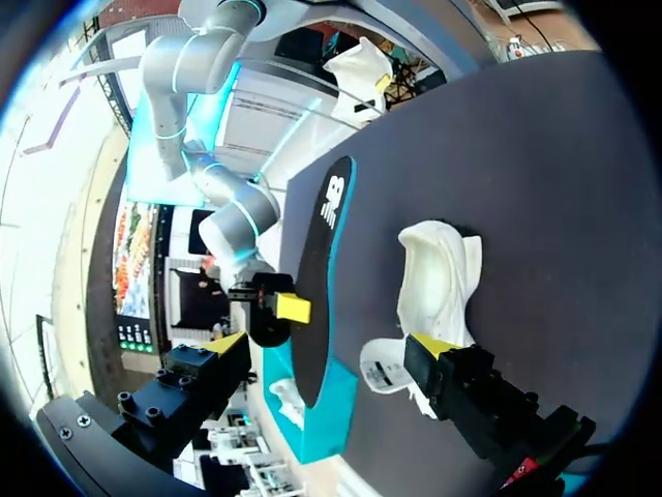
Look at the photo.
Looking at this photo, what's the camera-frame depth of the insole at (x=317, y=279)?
20.2 cm
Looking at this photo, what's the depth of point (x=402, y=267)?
39.3 cm
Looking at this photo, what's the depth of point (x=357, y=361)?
47.3 cm
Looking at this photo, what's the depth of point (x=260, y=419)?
412.9 cm
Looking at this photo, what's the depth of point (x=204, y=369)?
6.1 cm
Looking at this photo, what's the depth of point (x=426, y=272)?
28.7 cm
